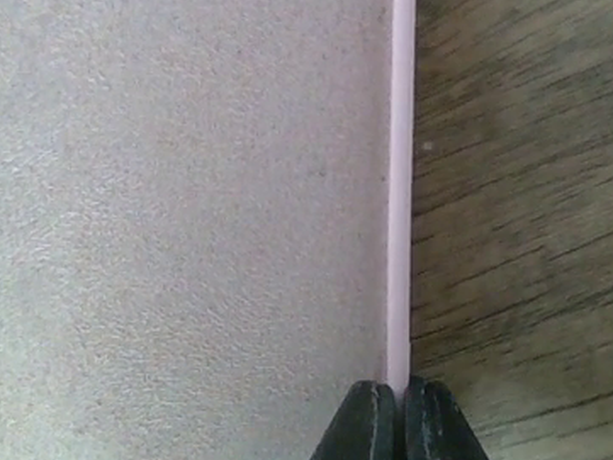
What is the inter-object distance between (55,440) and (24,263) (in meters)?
0.031

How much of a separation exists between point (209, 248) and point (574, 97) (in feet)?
0.203

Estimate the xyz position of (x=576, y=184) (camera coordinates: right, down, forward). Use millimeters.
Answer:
(41, -7, 96)

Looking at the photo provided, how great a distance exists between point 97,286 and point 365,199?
0.158 ft

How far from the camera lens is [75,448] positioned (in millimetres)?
120

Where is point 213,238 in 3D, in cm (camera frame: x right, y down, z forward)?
(-1.5, 0.1, 10.9)

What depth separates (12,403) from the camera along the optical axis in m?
0.122

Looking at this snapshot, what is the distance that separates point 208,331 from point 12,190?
0.138ft

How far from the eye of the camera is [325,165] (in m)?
0.103

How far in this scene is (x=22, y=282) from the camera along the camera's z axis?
120 mm

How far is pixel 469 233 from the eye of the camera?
4.11 inches

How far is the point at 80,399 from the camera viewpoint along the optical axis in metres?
0.119

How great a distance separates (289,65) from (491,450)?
6.9 cm

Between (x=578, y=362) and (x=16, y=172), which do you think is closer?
(x=578, y=362)

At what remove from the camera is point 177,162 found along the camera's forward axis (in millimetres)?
110

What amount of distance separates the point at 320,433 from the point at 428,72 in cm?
6.0

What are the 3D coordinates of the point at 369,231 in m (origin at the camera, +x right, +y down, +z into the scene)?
(0.010, 0.000, 0.101)

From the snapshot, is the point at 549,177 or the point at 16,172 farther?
the point at 16,172

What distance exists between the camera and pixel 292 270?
10.5cm

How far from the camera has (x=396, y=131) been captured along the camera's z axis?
0.098m
